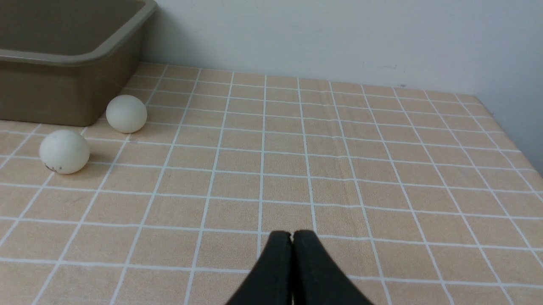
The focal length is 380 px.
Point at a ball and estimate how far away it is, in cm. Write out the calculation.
Position in the image: (65, 149)
Opposite edges: (57, 172), (71, 130)
Apparent size = sqrt((71 - 57)**2 + (172 - 130)**2) = 44 px
Actual size ~ 3.8 cm
Distance from the camera = focal length * actual size / apparent size = 380 * 3.8 / 44 = 32.8 cm
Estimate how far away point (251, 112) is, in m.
0.478
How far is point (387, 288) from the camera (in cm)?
28.5
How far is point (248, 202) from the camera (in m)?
0.346
